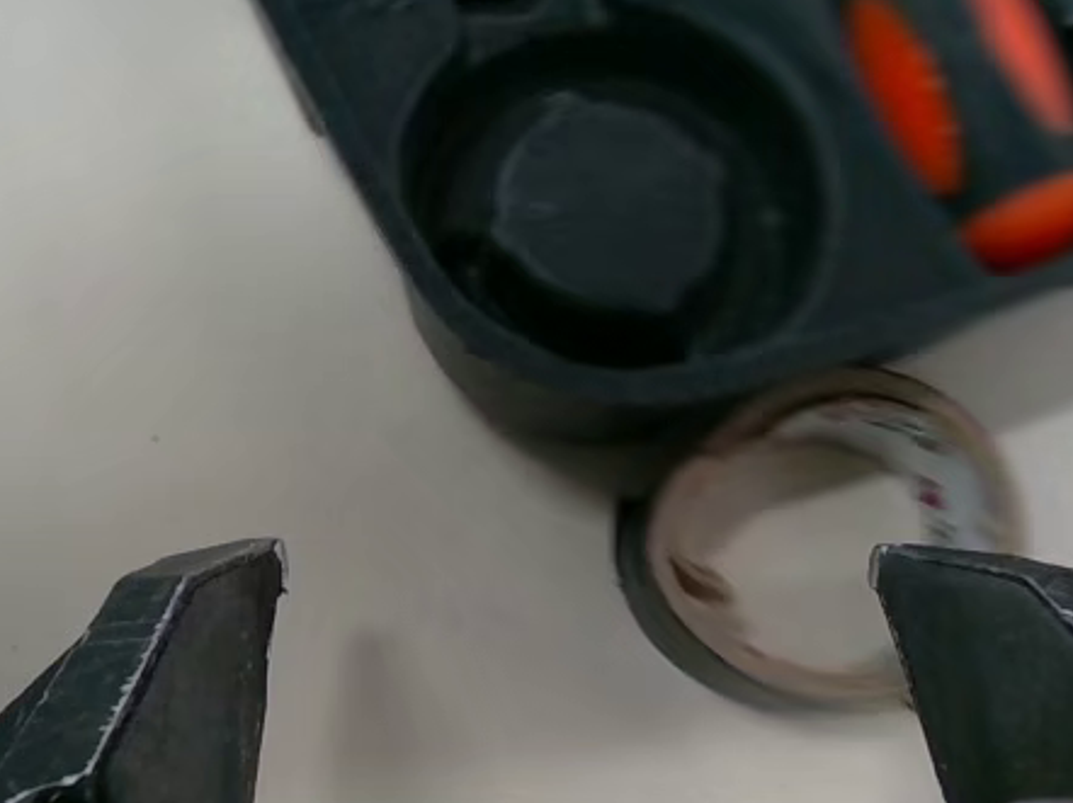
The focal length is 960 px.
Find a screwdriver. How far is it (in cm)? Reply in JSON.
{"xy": [957, 57], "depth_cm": 13.2}
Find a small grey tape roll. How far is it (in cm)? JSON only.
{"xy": [882, 416], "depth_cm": 13.1}
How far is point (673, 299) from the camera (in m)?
0.123
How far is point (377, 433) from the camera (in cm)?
13.2
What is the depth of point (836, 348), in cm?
11.8
